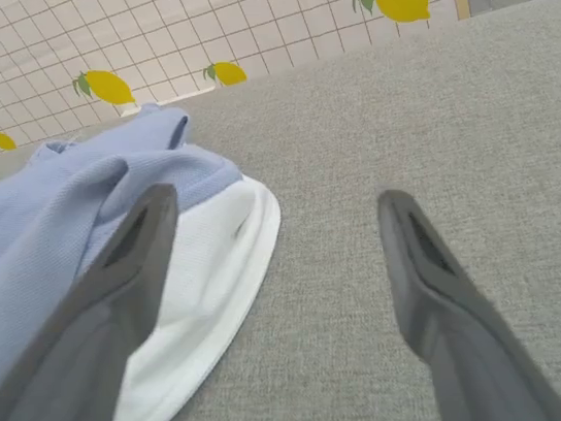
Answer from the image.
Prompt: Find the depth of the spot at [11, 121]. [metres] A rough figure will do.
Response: 1.11 metres

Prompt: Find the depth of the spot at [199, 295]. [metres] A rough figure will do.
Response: 0.20 metres

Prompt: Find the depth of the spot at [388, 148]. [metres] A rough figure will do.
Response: 0.26 metres

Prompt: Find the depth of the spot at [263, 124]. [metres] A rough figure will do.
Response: 0.33 metres

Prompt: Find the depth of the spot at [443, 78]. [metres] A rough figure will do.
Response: 0.29 metres

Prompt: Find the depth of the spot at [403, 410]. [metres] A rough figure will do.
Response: 0.16 metres

